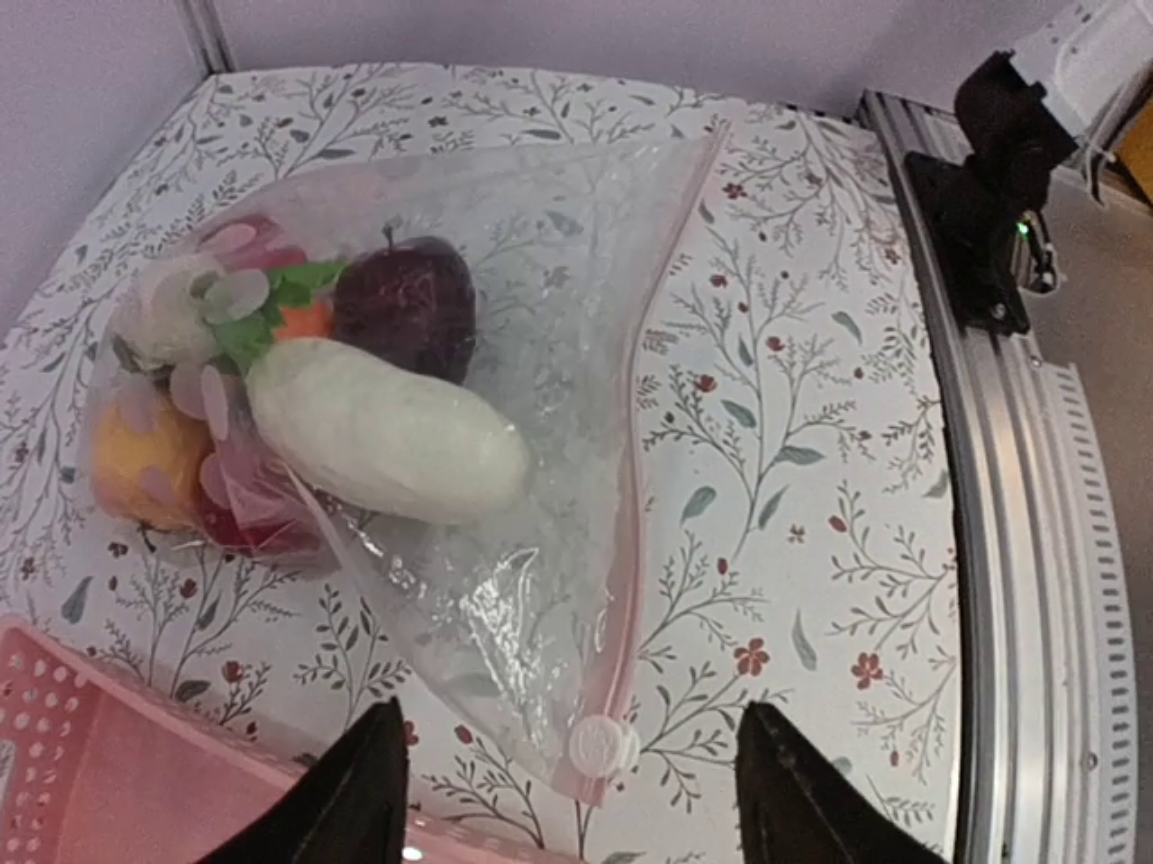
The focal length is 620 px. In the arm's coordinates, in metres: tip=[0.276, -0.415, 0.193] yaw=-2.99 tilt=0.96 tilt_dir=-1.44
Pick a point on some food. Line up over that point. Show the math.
Food: at (390, 440)
Spot straight below the gripper: (561, 740)
Error right in the picture: about -0.065 m
Error up in the picture: about 0.102 m
Picture right, in the arm's axes = (cos(yaw), sin(yaw)) = (cos(-2.99), sin(-2.99)) = (-0.989, -0.151)
Picture up, in the arm's axes = (-sin(yaw), cos(yaw)) = (0.151, -0.989)
Move = error right * picture right + error up * picture up = -0.065 * (-0.989, -0.151) + 0.102 * (0.151, -0.989) = (0.080, -0.091) m
Goal = tip + move = (0.276, -0.415) + (0.080, -0.091) = (0.356, -0.506) m
Length of the move = sqrt(0.080^2 + (-0.091)^2) = 0.121 m
Lined up before the move (within 0.02 m)? 0.121 >= 0.02, so no
